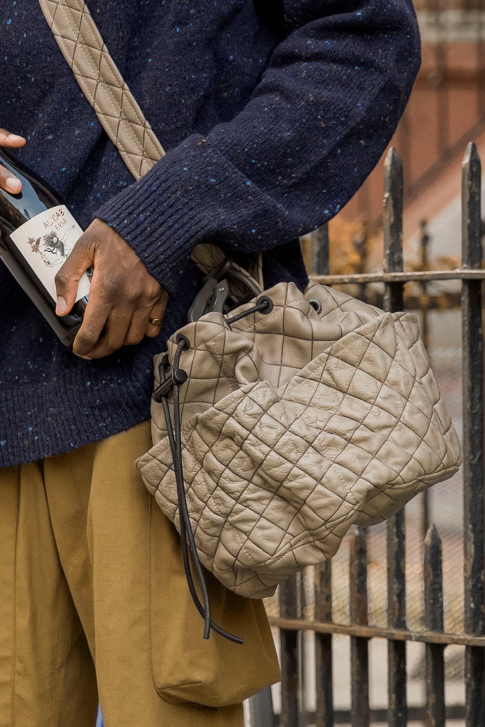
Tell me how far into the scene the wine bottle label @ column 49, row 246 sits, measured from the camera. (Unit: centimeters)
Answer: 106.9 cm
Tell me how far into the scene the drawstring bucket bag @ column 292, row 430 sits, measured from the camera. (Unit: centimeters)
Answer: 101.9 cm
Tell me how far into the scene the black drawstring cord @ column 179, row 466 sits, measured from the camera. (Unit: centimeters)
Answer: 104.0 cm
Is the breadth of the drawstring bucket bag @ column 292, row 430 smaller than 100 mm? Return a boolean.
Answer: false
